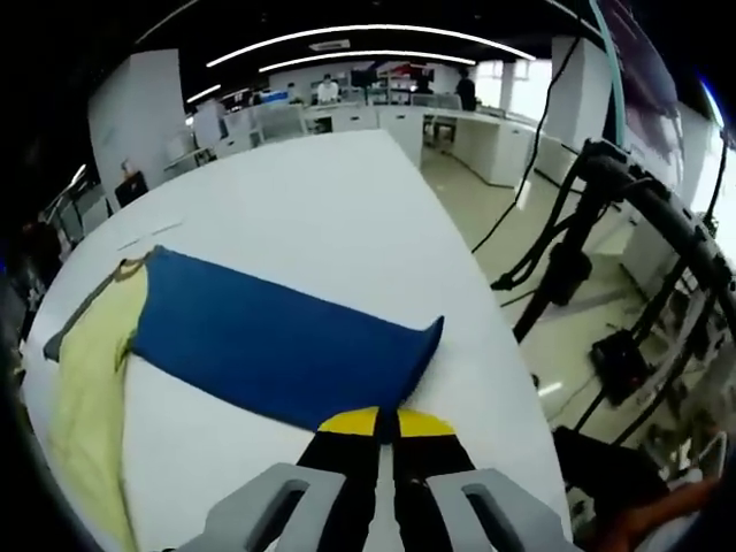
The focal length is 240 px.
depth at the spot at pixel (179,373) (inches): 5.8
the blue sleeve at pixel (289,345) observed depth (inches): 6.7
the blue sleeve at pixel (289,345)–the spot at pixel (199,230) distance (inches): 12.3
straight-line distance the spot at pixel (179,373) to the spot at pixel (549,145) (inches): 159.4
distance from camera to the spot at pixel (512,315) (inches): 45.4
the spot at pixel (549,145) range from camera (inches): 93.3
